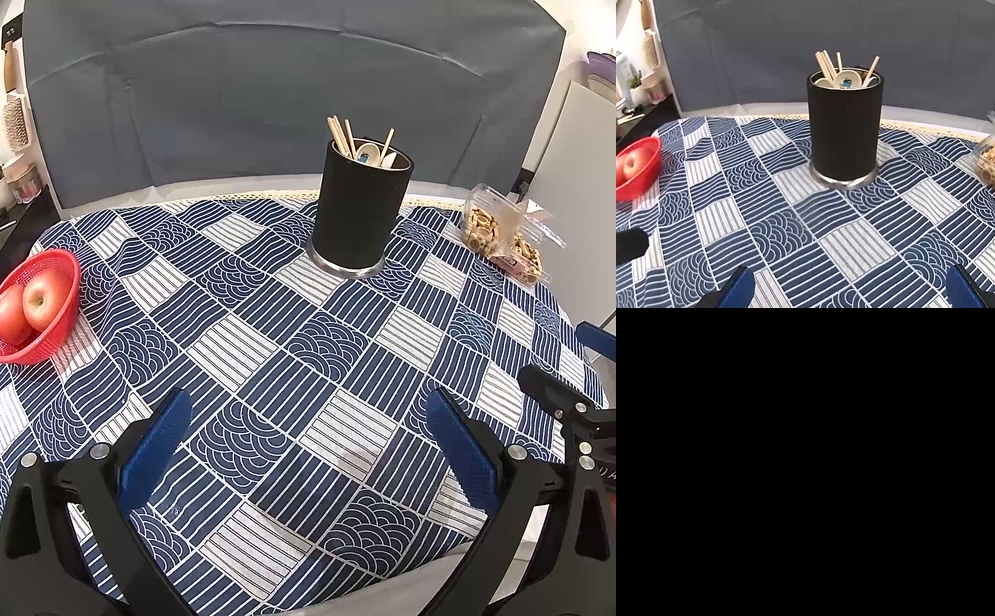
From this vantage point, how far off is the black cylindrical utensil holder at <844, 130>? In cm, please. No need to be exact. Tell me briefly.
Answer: 32 centimetres.
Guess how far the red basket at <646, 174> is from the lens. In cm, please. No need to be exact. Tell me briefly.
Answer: Depth: 41 centimetres.
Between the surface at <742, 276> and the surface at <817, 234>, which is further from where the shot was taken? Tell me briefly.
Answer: That's the surface at <817, 234>.
